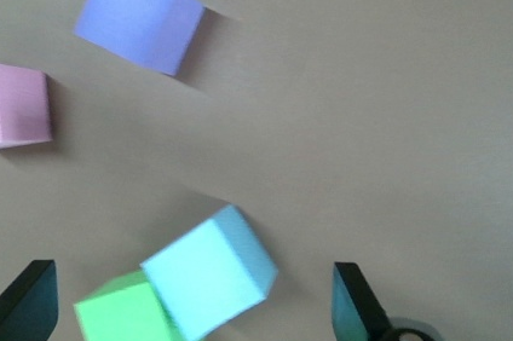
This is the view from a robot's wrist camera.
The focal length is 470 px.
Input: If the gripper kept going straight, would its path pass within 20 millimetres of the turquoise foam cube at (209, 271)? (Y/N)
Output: N
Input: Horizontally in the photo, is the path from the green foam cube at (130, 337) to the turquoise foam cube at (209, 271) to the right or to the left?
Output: right
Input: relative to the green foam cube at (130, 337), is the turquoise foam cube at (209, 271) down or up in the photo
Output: up
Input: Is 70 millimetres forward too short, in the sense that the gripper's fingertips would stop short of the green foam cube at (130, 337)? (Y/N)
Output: Y
